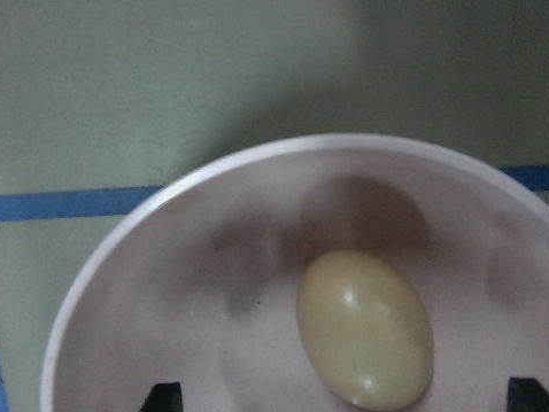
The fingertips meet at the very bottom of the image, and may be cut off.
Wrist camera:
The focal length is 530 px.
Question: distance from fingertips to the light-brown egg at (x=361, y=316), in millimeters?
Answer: 24 millimeters

